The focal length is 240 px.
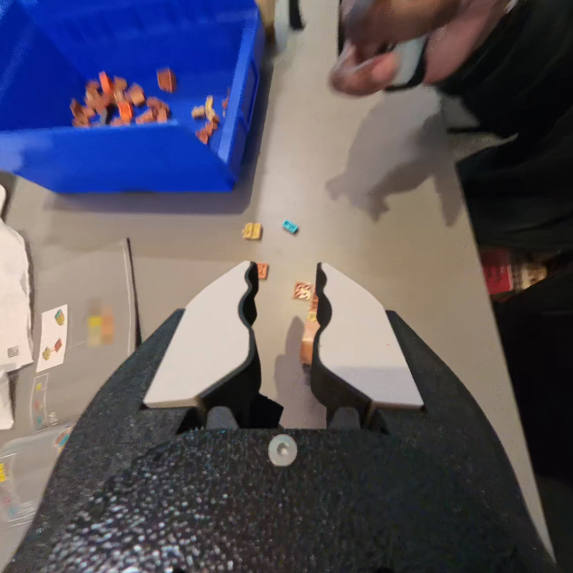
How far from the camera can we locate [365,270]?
227 millimetres

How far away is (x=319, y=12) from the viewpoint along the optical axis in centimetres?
32.1

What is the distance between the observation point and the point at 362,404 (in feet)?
0.20

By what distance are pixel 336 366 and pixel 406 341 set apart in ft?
0.09

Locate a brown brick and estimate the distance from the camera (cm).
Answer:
(302, 290), 23.2 cm

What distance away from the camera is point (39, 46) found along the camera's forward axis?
0.30 metres

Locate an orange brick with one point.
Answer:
(263,271)

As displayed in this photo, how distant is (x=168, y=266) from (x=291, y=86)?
10.48 inches

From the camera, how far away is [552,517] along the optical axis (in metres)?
0.21

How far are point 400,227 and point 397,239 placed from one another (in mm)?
13

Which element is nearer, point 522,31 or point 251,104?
point 522,31

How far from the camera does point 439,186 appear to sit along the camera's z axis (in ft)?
0.76

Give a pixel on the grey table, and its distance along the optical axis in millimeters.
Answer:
(387, 248), 228 millimeters

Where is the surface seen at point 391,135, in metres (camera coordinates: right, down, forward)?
(0.112, -0.161, 0.256)

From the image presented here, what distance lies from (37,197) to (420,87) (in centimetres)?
50.7

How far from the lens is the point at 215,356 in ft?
0.24

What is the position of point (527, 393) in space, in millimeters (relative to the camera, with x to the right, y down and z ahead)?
(202, 90, 201)

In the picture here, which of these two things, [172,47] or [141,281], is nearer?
[141,281]

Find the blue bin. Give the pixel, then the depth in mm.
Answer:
[124, 161], 233 mm

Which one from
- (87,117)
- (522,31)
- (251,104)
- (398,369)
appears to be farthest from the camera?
(87,117)

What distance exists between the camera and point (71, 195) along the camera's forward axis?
0.32 metres
